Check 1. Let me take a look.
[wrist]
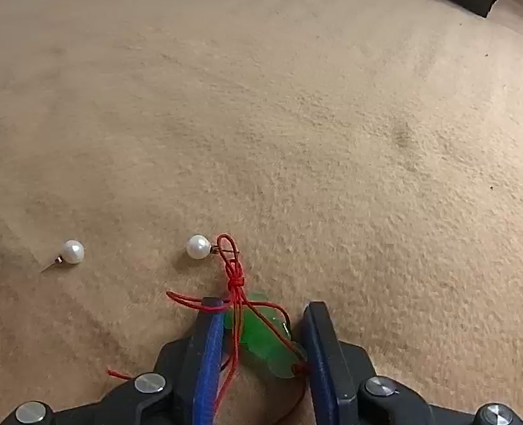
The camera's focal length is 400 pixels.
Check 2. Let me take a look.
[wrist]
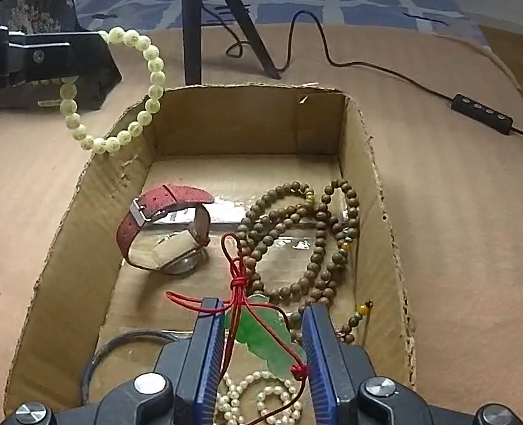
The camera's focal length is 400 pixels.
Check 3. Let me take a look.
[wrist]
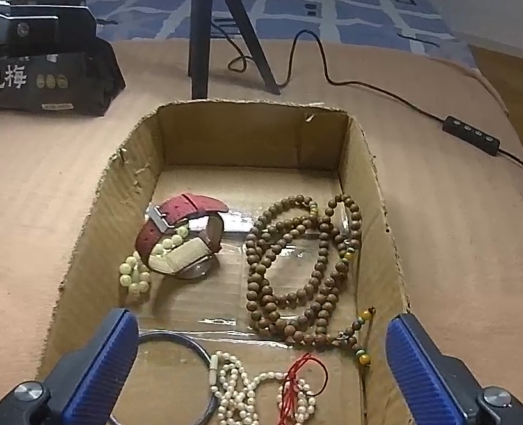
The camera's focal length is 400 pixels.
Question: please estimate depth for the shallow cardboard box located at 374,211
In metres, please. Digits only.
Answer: 0.238

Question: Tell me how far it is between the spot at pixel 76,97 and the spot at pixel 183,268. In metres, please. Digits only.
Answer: 0.265

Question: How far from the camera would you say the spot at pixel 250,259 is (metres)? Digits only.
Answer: 0.261

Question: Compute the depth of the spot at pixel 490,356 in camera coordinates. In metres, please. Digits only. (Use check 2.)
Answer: 0.198

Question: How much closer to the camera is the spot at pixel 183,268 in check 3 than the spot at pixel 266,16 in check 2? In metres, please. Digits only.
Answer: 0.327

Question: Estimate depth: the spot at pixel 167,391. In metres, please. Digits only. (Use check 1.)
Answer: 0.074

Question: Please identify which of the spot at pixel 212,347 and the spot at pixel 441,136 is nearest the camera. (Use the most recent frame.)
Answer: spot at pixel 212,347

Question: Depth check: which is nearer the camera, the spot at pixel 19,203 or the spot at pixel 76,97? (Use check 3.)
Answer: spot at pixel 19,203

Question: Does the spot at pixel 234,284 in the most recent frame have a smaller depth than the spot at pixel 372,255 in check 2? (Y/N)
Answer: N.

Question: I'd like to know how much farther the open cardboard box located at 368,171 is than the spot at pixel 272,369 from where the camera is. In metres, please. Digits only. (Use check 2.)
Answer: 0.030

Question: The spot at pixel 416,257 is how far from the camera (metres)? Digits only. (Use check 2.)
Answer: 0.250

